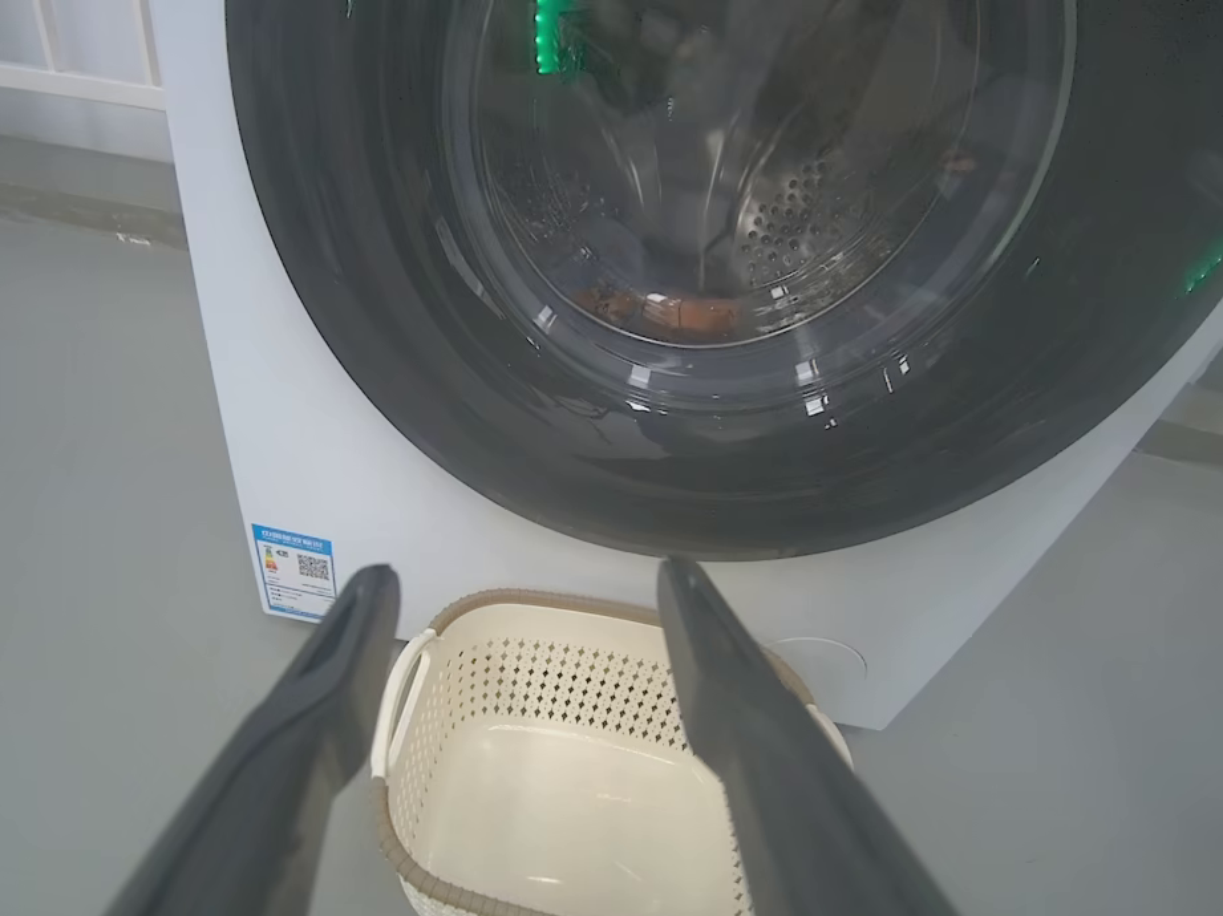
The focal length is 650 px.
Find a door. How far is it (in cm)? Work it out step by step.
Position in the image: (361, 267)
Endpoints: (291, 280), (1209, 280)
Apparent span = 1209 - 291 = 918 px
Physical span ≈ 43.6 cm
Distance from the camera = focal length · physical span / apparent span = 650 · 43.6 / 918 = 30.9 cm
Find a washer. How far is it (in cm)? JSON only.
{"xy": [333, 437], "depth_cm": 43.5}
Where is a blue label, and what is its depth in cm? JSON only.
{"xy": [295, 570], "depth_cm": 52.3}
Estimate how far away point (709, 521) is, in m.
0.40
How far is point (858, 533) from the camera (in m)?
0.38
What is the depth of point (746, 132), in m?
0.34
